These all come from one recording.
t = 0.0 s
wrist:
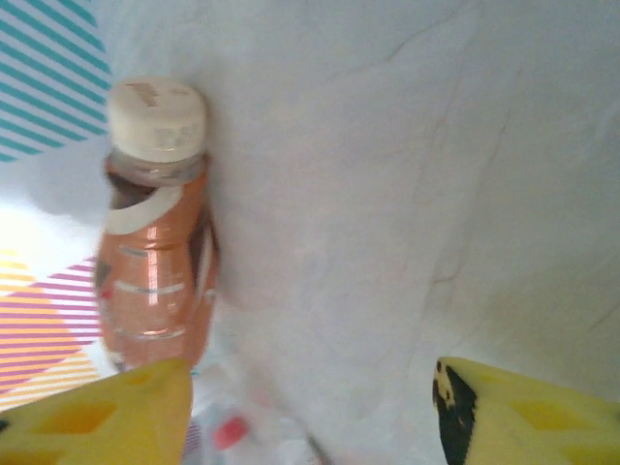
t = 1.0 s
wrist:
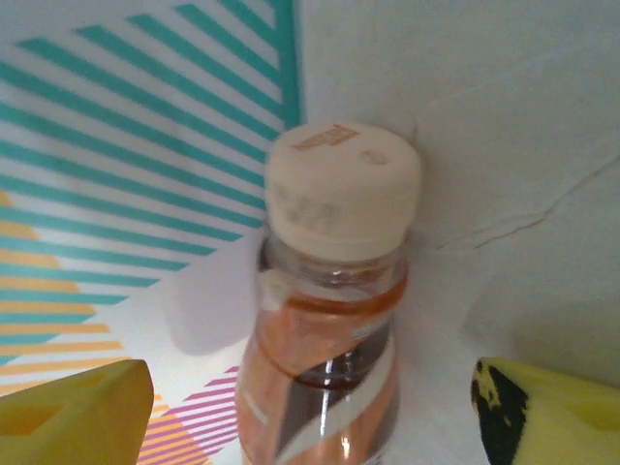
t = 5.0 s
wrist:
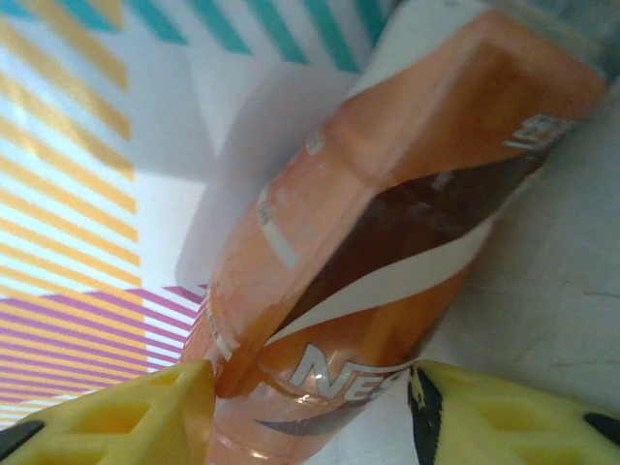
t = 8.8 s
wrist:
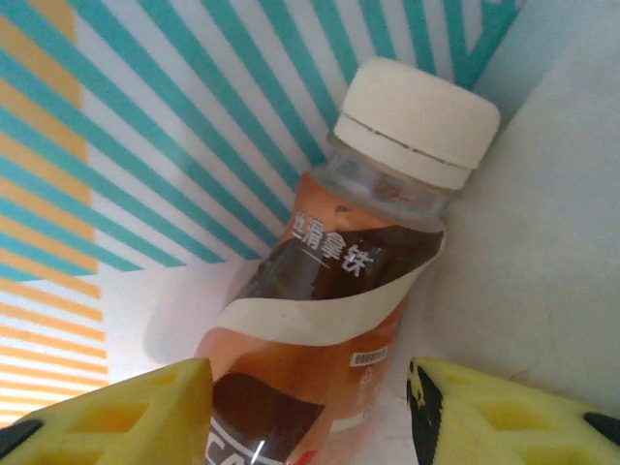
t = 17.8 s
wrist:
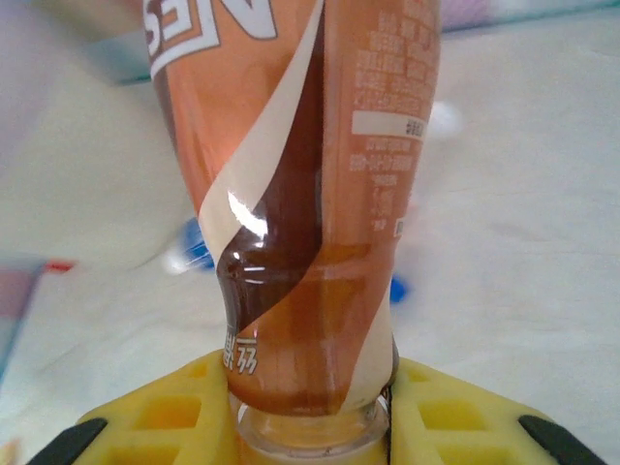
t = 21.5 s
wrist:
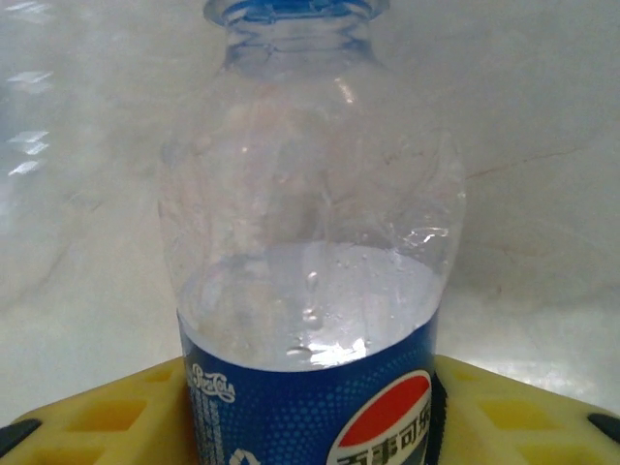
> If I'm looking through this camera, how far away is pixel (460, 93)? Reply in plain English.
Somewhere near 3.9 inches.
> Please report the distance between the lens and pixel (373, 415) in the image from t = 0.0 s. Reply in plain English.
I'd say 6.2 inches.
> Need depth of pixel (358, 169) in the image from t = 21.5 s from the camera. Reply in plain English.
Its depth is about 4.5 inches.
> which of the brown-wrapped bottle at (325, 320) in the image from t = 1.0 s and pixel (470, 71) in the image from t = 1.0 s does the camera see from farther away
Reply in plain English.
The farther one is the brown-wrapped bottle at (325, 320) in the image from t = 1.0 s.
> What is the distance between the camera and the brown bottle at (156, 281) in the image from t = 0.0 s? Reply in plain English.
Looks like 6.4 inches.
